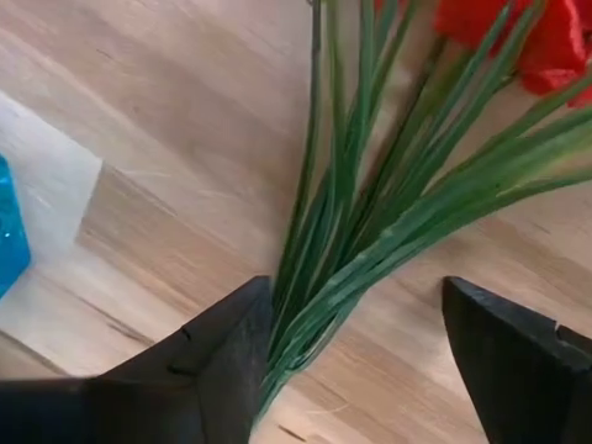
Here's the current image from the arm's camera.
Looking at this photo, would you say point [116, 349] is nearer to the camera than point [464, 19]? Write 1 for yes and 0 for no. 0
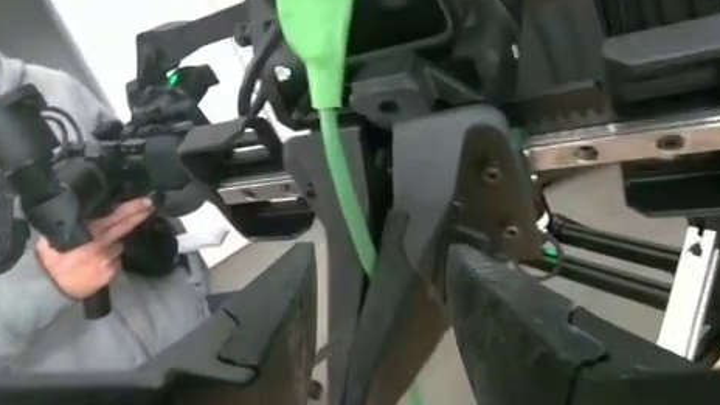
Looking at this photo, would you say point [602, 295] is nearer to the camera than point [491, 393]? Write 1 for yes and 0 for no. 0
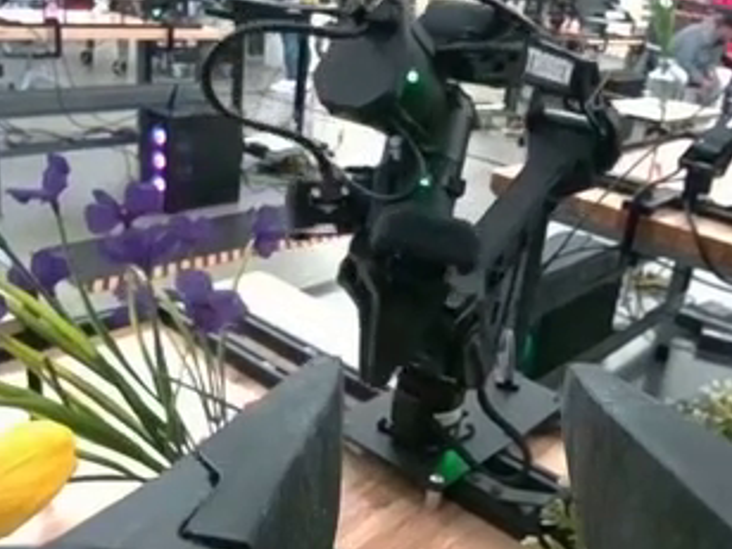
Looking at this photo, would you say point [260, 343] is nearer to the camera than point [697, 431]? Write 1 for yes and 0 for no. 0
